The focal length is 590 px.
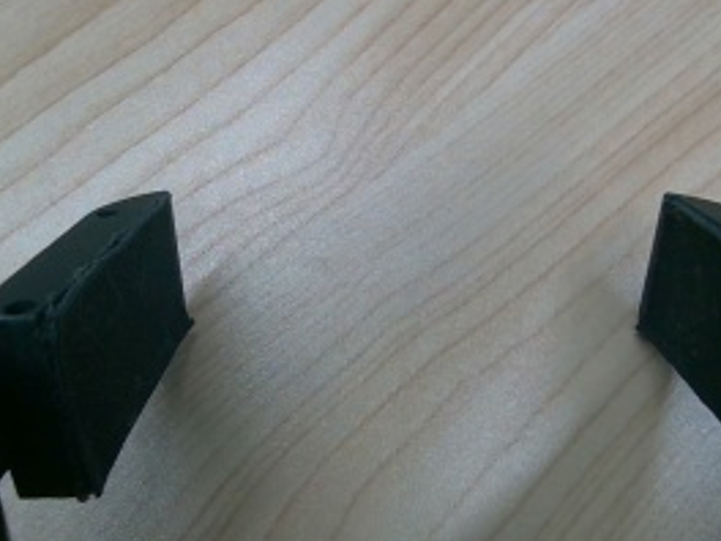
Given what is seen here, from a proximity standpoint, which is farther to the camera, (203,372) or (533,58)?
(533,58)

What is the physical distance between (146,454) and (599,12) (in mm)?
124

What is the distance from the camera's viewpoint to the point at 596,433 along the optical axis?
0.300ft

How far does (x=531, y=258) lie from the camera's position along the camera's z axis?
0.10 meters

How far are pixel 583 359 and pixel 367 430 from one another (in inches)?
1.45

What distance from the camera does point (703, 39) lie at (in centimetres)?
12.2

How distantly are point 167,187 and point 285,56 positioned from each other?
0.04m

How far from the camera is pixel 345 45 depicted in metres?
0.12

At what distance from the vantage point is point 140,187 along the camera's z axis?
110 millimetres

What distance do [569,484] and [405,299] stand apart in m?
0.04

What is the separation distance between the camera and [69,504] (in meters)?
0.09

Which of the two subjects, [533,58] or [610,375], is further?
[533,58]

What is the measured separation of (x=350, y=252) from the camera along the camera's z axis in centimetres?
10.4

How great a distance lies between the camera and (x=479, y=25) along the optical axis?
12.4 centimetres

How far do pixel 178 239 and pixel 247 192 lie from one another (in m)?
0.01

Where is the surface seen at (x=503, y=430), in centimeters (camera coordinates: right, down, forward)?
(2.2, 2.5, 9.2)

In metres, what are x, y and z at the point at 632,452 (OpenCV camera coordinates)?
(0.042, 0.028, 0.090)

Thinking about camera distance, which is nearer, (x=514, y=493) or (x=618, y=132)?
(x=514, y=493)

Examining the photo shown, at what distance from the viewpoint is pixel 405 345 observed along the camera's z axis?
98 mm

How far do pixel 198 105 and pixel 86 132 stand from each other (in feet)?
0.07

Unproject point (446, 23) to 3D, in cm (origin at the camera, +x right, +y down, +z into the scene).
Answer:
(1.9, -5.3, 12.5)
